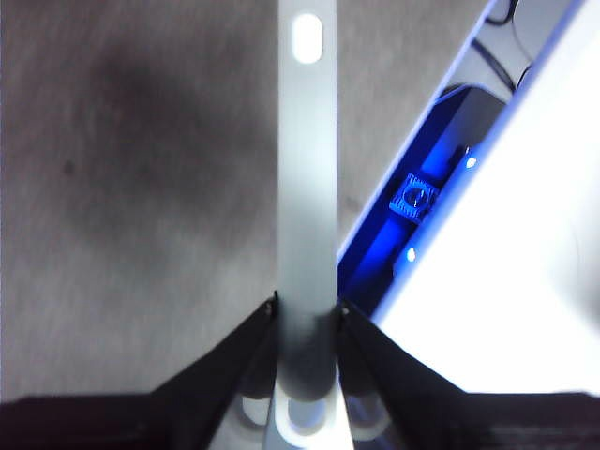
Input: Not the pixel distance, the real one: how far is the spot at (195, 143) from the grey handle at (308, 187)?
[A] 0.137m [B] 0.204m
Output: A
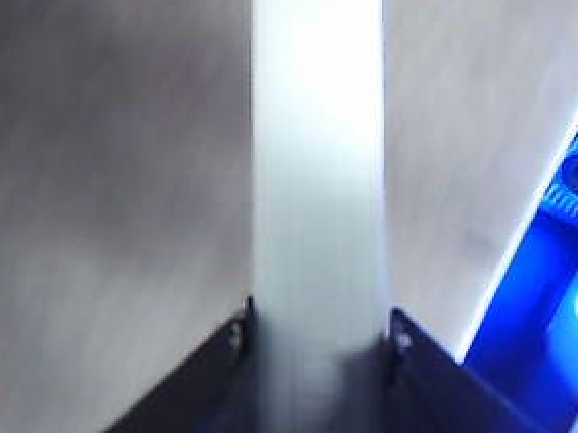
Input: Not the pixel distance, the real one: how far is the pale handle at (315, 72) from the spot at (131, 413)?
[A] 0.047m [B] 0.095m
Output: A
